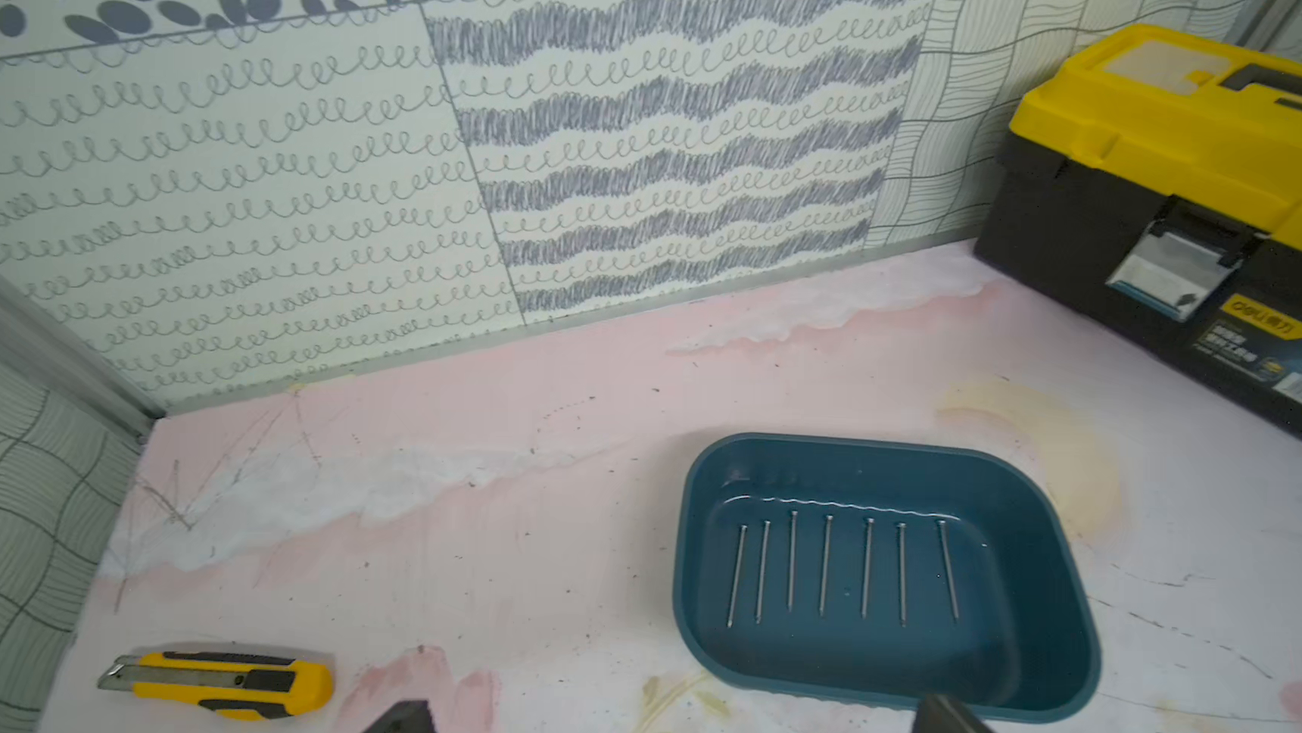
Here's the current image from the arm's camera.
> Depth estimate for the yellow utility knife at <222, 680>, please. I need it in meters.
It's roughly 0.341 m from the lens.
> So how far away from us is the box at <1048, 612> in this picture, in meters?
Roughly 0.345 m from the viewpoint.
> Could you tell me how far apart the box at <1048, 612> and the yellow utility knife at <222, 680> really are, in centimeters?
They're about 55.8 cm apart.
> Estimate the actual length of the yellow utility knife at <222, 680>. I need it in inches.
It's about 6.3 in long.
